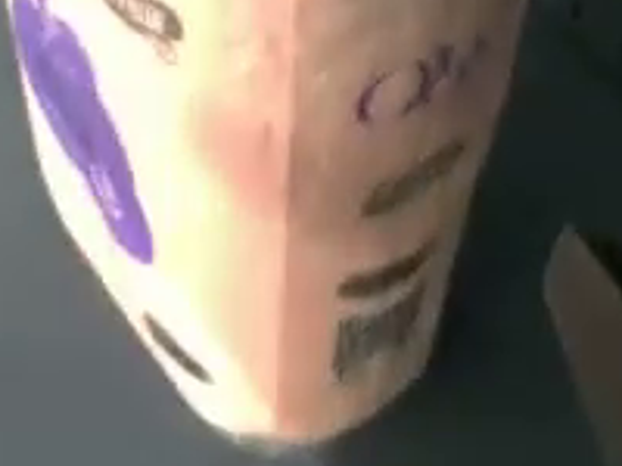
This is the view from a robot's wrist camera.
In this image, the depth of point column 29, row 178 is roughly 35.4 centimetres.
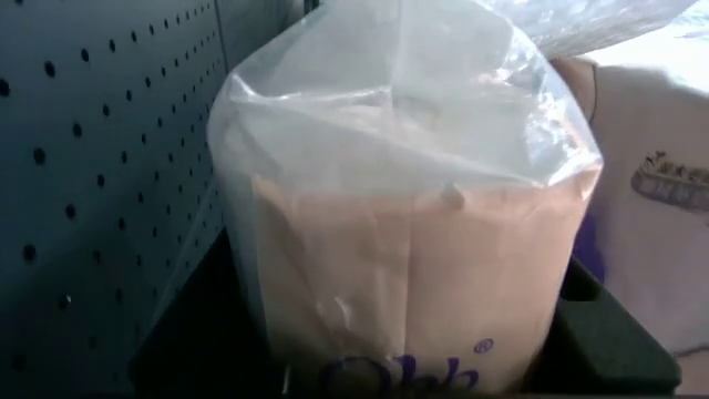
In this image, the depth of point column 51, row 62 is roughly 15.5 centimetres.
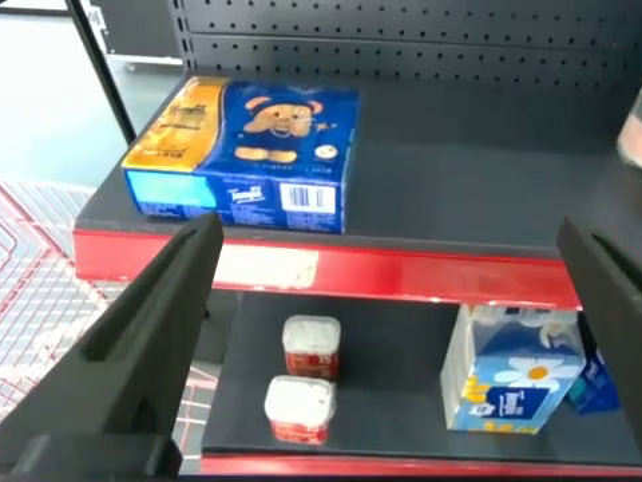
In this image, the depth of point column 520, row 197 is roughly 36.9 centimetres.
